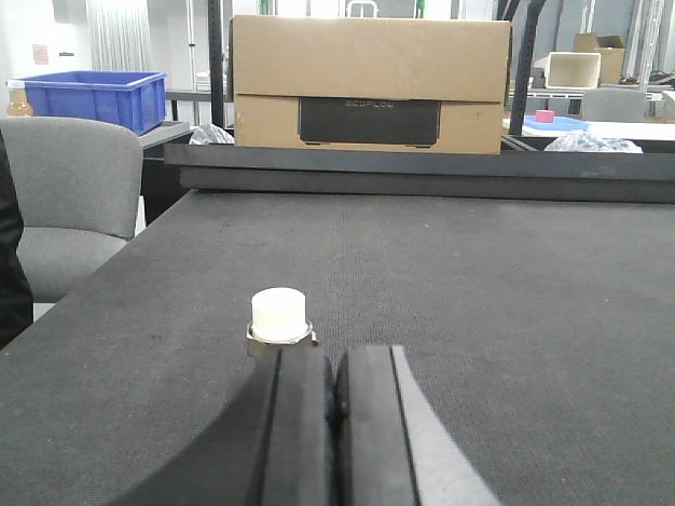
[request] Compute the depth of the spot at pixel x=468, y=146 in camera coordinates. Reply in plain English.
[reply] I'd say 34.9 inches.
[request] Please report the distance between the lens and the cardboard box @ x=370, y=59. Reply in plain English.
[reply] Estimated at 33.0 inches.
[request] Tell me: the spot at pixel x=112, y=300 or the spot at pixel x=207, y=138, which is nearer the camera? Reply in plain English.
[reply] That's the spot at pixel x=112, y=300.
